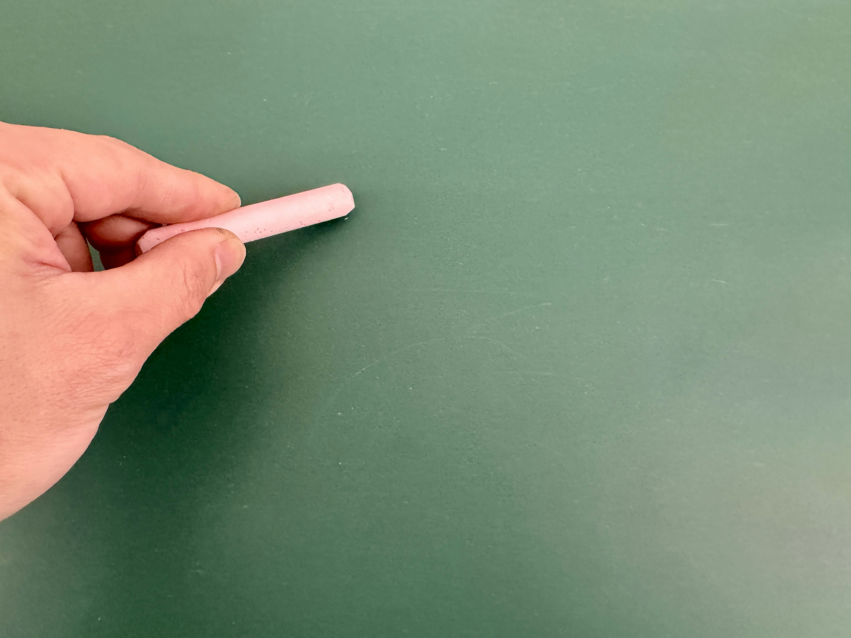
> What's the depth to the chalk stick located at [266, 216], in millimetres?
Roughly 206 millimetres.
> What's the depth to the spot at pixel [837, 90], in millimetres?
Roughly 220 millimetres.
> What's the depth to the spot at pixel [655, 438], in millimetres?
Roughly 214 millimetres.
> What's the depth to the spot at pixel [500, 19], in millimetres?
Roughly 225 millimetres.
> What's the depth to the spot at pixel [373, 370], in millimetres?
Roughly 218 millimetres.
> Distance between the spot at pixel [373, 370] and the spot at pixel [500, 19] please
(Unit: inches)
~5 inches
